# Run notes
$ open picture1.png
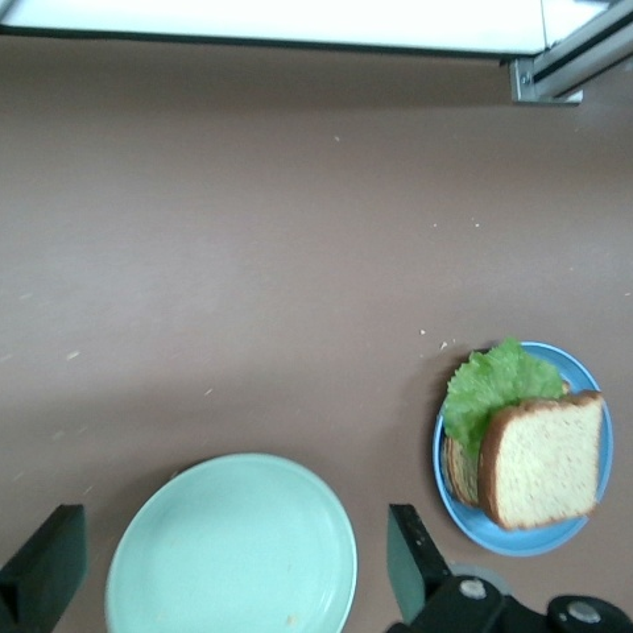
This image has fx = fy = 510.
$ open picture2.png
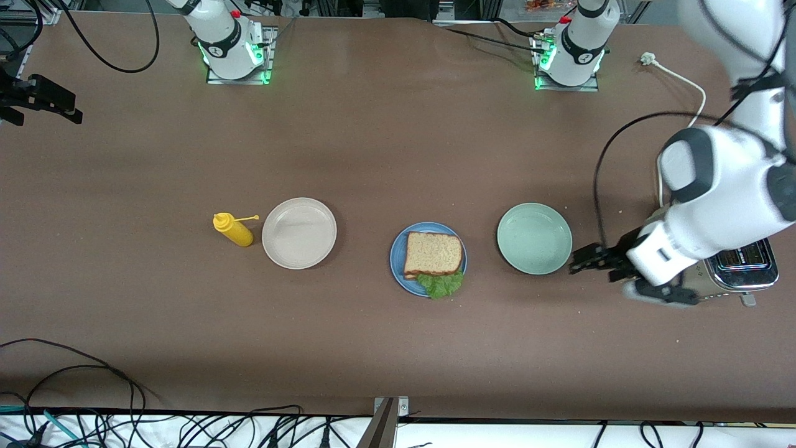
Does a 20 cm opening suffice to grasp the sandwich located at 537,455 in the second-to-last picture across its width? Yes
